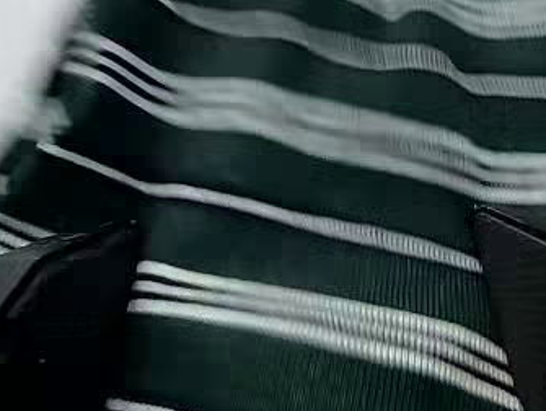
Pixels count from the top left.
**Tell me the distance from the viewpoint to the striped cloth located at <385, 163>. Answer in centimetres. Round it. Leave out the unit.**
10

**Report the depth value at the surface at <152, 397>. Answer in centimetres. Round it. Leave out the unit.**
9

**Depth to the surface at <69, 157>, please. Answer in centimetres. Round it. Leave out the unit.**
11

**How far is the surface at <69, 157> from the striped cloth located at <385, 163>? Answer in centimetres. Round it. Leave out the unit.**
7

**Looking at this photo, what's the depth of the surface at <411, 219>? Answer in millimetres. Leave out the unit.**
100

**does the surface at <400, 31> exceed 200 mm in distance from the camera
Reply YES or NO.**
NO

